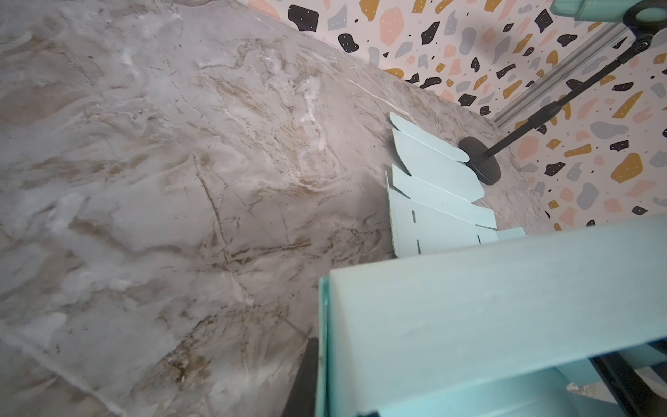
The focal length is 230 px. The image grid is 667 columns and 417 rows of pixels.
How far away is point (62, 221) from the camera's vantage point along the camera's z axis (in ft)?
0.533

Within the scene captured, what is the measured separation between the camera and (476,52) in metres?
0.554

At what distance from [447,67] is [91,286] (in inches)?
28.40

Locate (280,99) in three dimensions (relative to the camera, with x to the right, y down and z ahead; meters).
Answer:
(-0.066, -0.150, 0.315)

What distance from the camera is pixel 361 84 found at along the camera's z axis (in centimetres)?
43.1

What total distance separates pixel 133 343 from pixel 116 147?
0.149 m

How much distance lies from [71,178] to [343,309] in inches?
9.05

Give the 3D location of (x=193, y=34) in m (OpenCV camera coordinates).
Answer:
(-0.168, -0.215, 0.292)

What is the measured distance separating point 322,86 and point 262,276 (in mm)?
299

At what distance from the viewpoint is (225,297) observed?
0.189 m

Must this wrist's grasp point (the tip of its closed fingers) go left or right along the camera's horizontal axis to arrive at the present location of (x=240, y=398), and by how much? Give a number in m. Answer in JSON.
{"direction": "left", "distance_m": 0.062}

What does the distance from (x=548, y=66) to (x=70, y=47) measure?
3.088 ft

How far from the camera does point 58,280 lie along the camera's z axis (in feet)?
0.492

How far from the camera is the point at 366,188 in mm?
320

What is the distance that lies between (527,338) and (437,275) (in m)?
0.026

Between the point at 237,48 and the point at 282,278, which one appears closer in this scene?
the point at 282,278

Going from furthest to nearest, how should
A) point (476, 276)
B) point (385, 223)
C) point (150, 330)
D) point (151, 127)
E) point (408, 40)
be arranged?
point (408, 40) → point (385, 223) → point (151, 127) → point (150, 330) → point (476, 276)

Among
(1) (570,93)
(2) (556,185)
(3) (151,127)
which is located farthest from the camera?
(2) (556,185)

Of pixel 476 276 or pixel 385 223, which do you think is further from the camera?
pixel 385 223

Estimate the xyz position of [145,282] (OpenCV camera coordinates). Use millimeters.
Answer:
(-133, 43, 169)

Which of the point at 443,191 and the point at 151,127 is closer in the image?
the point at 151,127

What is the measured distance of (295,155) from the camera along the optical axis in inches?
11.23

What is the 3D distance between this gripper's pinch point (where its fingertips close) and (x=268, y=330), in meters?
0.116

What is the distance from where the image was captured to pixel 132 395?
14.4cm

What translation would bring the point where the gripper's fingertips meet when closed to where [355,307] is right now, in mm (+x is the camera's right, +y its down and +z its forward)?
(8, -27, -26)

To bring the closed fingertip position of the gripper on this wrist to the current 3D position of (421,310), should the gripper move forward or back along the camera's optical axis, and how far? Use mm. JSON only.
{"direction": "back", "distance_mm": 26}

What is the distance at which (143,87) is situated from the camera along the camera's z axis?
0.231m
